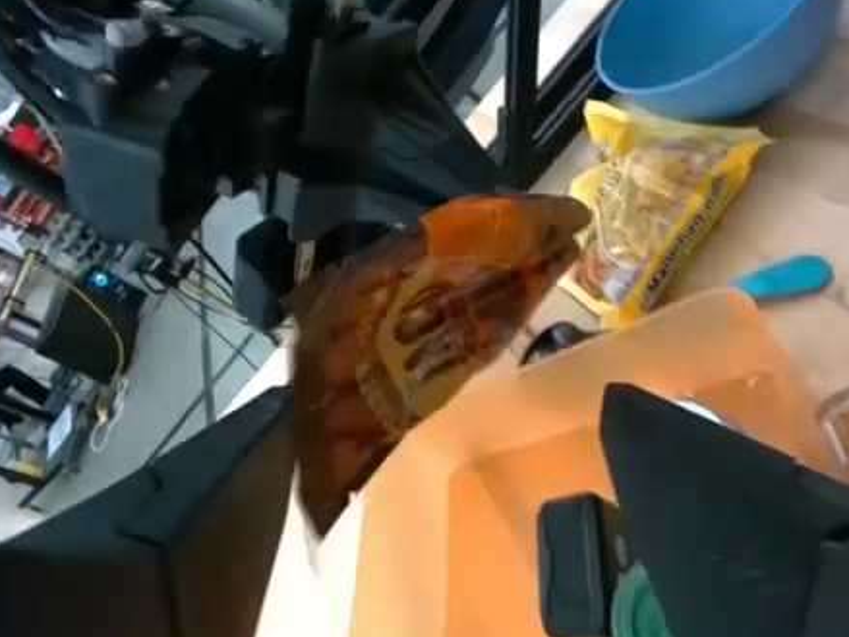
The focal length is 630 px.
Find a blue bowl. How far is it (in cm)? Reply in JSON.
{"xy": [724, 20], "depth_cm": 44.5}
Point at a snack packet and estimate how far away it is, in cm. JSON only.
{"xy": [660, 188], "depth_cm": 37.5}
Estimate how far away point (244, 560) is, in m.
0.080
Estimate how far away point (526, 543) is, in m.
0.379
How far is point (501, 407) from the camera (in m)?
0.403
